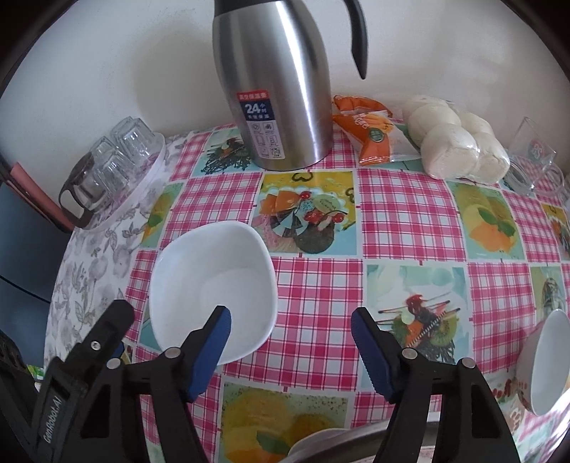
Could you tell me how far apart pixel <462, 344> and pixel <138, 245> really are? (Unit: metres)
Estimated: 0.417 m.
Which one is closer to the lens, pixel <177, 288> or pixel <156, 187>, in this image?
Should be pixel <177, 288>.
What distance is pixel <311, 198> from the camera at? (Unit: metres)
Approximately 0.245 m.
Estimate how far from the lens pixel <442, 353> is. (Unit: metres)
Around 0.150 m.
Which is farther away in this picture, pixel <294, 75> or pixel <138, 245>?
Pixel <138, 245> is the more distant one.
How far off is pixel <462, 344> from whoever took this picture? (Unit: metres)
0.147 m or so.
